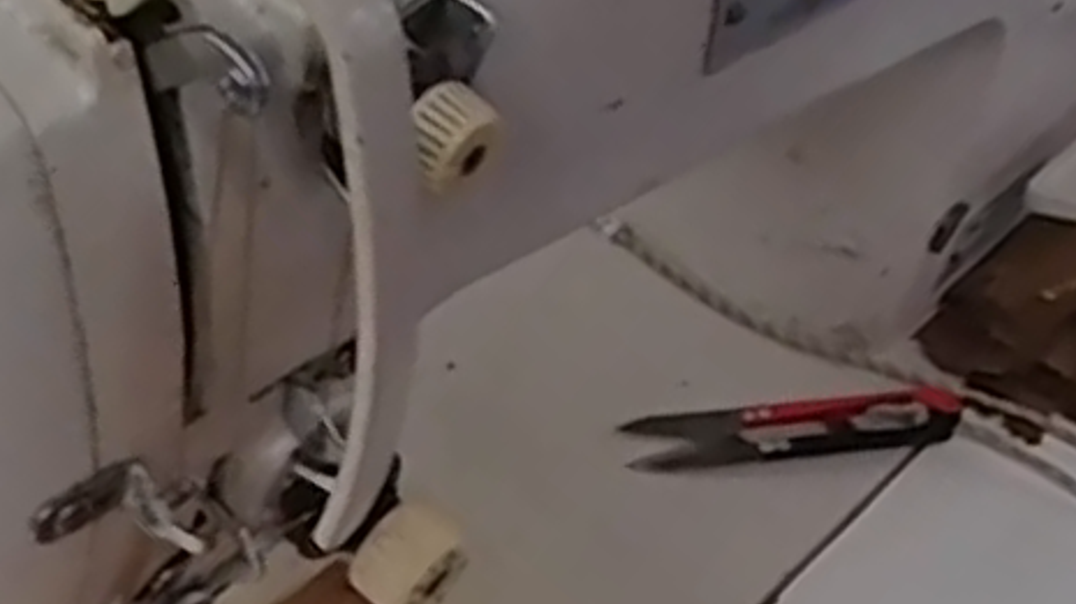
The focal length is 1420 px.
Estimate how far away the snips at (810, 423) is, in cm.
44.6
